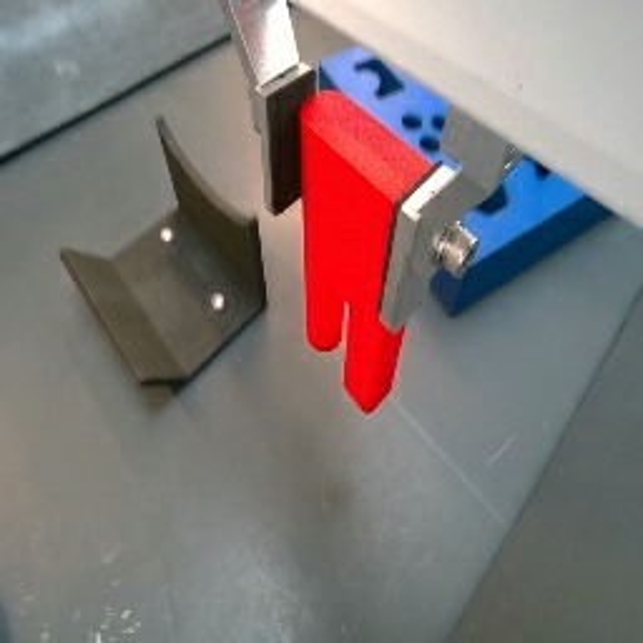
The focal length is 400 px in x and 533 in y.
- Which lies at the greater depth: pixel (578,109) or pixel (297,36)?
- pixel (297,36)
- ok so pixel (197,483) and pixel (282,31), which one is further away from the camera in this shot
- pixel (197,483)
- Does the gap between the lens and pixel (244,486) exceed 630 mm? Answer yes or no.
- no
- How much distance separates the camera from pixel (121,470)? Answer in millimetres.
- 263 mm
